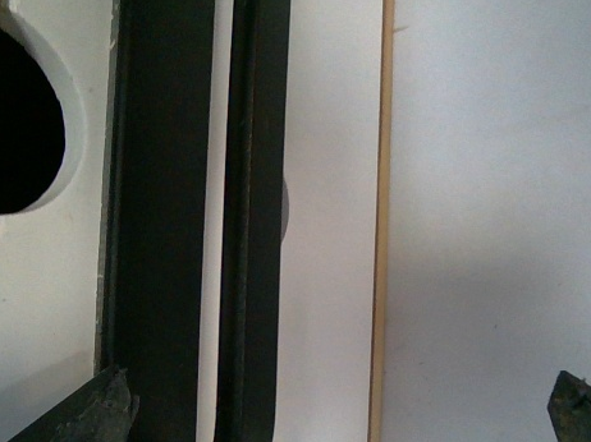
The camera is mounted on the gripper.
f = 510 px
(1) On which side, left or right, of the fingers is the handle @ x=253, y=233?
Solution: left
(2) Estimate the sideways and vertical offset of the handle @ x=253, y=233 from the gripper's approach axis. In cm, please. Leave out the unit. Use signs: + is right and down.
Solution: -1.5, -2.9
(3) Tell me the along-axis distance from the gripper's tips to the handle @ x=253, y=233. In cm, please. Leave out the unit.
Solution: 1.5
